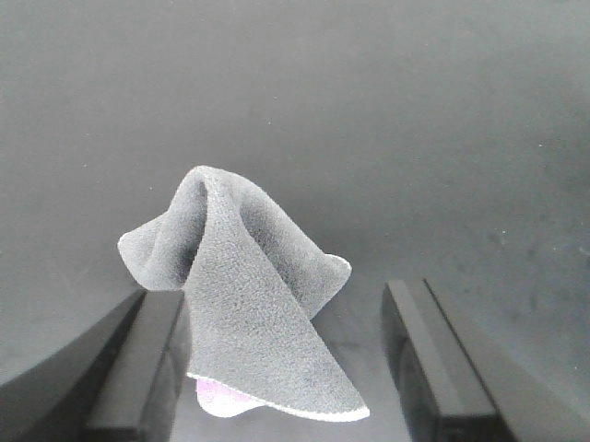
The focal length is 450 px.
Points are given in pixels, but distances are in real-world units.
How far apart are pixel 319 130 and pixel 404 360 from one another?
29.0cm

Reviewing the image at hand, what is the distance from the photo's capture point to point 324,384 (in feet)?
0.744

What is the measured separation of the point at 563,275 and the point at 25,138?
42.0 cm

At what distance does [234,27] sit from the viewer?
0.395 metres

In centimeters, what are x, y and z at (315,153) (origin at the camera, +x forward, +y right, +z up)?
(36.2, 2.5, 3.9)

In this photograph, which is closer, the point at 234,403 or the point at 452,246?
the point at 234,403

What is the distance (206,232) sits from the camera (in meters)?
0.236

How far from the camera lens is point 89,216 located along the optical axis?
1.059ft

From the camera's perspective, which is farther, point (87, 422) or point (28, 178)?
point (28, 178)

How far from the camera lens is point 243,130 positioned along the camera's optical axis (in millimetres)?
361

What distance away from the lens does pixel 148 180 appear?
0.336 meters

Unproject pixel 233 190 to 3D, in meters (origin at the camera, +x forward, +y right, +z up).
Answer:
(0.249, -0.028, 0.006)

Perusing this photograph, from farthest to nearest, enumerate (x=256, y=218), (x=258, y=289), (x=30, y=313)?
(x=30, y=313) > (x=256, y=218) > (x=258, y=289)

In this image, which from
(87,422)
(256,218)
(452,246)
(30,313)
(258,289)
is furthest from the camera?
(452,246)

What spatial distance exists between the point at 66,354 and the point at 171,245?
175mm

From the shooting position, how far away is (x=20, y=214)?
318 mm

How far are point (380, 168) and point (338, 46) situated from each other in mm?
120

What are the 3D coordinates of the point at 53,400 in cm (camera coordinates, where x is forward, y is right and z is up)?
(6.7, -3.4, -2.9)

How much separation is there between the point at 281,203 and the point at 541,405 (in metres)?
0.278

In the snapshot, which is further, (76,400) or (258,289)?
(258,289)

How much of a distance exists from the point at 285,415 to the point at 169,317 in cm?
22.6

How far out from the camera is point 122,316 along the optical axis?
9.5 cm

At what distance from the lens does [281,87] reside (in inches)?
14.92
